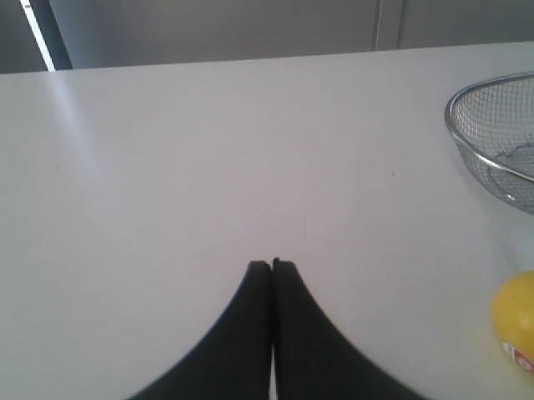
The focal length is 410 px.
Question: Calculate the tool-frame translation, excluding approach, that aligns the gripper with the lemon at column 512, row 304. (in centimeters)
Answer: Right 14.2 cm, down 8.0 cm.

Question: How far away along the pointing direction is the lemon at column 512, row 304 from the gripper fingertips? (in centimeters)
Answer: 10.0 cm.

Question: How far left/right must the TCP travel to sit in line with the basket at column 490, row 114? (in centimeters)
Answer: Right 23.2 cm.

Question: From this vantage point, how far off is the basket at column 490, row 114? (in centimeters)
Answer: 43.3 cm.

